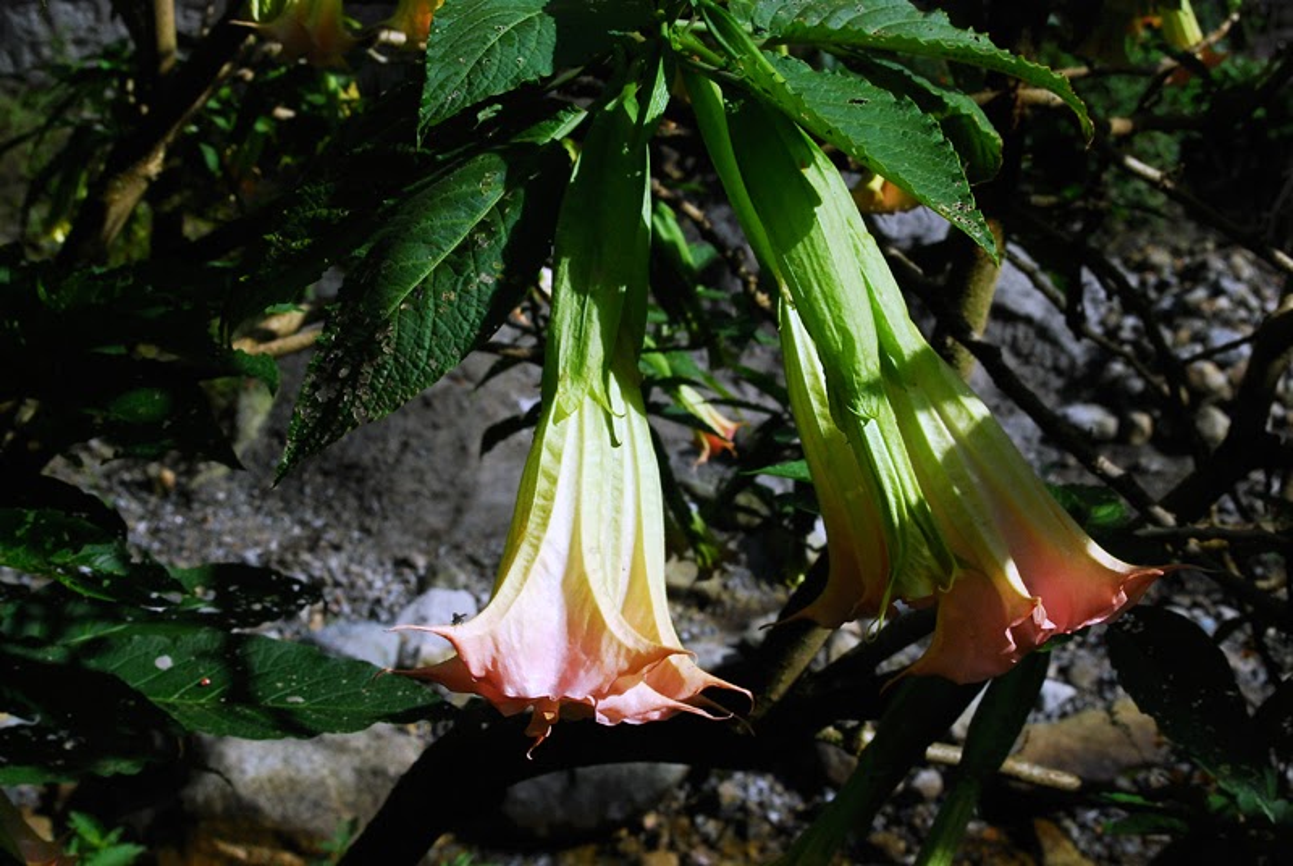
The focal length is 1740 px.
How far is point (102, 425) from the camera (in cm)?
90.8
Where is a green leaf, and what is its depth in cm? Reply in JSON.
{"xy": [254, 684], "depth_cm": 88.8}
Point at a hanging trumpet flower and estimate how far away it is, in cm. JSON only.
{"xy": [587, 487], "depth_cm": 66.9}
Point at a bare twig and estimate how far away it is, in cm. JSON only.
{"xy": [1043, 411], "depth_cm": 87.5}
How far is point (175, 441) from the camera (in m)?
0.90
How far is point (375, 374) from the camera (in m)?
0.64
